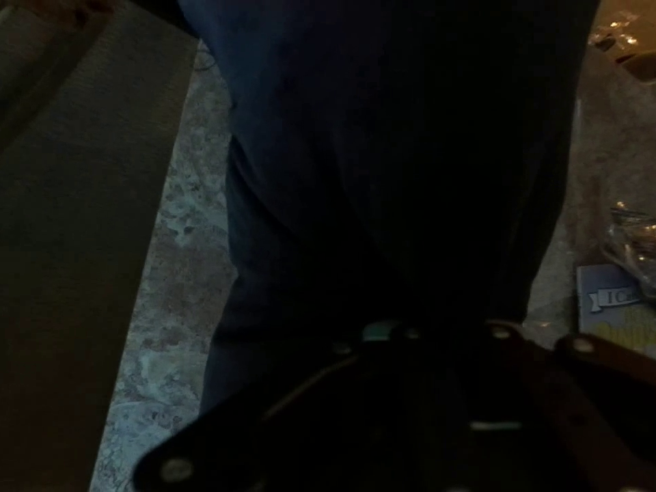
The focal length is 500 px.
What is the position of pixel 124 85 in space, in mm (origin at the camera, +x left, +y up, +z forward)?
(333, 264, 832)

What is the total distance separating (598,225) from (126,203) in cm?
72.7

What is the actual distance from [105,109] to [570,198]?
733mm

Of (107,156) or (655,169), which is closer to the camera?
(655,169)

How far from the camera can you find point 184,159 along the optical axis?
0.326 m

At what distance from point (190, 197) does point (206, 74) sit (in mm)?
79

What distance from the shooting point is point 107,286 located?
866mm

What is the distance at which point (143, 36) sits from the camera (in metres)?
0.824

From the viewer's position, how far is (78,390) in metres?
0.869

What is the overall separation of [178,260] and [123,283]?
0.602m

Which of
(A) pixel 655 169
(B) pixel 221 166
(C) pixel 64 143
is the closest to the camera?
(B) pixel 221 166

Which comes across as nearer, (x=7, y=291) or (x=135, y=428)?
(x=135, y=428)

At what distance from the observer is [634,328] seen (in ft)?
1.329

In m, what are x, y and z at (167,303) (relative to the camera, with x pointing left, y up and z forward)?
(0.104, -0.037, 0.330)

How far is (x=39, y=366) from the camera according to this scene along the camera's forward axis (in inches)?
33.53

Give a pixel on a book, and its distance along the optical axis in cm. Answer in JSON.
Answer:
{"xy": [637, 307], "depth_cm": 40.4}

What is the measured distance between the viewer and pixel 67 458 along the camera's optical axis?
2.861ft

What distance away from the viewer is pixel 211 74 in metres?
0.326
